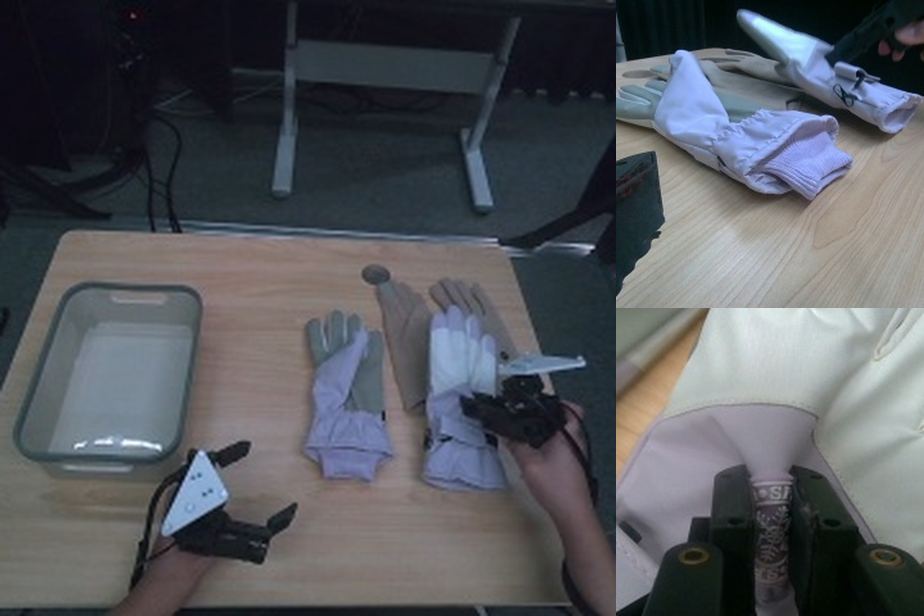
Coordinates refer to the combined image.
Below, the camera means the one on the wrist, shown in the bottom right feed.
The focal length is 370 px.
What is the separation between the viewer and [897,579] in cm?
6.7

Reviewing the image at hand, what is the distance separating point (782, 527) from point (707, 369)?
2.54 inches

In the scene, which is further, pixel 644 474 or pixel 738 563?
pixel 644 474

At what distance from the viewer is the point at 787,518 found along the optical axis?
0.321 ft

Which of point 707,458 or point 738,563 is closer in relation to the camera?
point 738,563

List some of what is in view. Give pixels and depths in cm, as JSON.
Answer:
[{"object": "lavender-and-white glove", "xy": [847, 379], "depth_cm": 12.2}]

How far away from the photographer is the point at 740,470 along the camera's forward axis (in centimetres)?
10.4

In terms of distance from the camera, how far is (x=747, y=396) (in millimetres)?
113

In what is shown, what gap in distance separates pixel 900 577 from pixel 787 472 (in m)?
0.046

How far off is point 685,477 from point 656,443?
0.018m

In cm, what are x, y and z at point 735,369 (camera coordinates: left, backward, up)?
(1.1, -11.9, 2.9)

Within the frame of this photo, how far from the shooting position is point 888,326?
0.125m

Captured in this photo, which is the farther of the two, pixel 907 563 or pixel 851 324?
pixel 851 324

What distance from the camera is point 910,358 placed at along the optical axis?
120 mm

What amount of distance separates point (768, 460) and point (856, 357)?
1.79 inches

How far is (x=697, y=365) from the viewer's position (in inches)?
5.42

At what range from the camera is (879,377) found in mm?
121

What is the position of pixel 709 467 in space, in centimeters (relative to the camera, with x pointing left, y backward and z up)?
(1.9, -11.3, -0.2)
